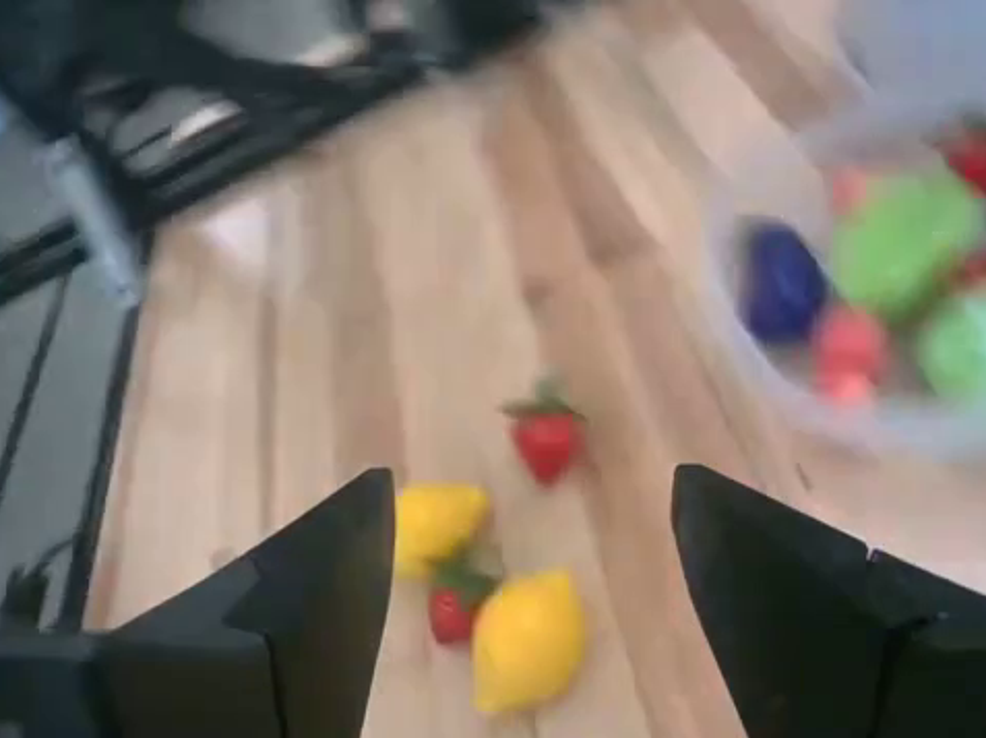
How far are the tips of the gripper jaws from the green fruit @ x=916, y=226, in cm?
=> 24.7
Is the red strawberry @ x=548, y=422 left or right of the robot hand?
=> right
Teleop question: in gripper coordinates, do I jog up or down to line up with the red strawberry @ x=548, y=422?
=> down
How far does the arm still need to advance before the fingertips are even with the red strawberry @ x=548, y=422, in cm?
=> 19.3
